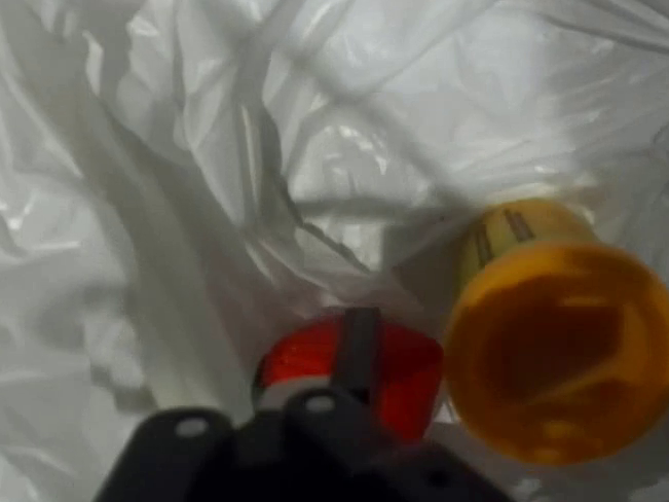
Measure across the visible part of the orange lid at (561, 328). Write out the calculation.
True size ~ 5.0 cm
Edge pixels: (478, 438), (621, 250)
Size in the image = sqrt((621 - 478)**2 + (438 - 250)**2) = 236 px
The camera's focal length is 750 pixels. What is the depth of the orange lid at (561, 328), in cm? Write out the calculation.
Depth = focal length * true size / size in the image = 750 * 5.0 / 236 = 15.9 cm
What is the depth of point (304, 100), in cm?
18.5
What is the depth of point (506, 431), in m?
0.16
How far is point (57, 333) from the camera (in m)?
0.16
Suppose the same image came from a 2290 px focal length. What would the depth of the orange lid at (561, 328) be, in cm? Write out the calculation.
Depth = focal length * true size / size in the image = 2290 * 5.0 / 236 = 48.5 cm
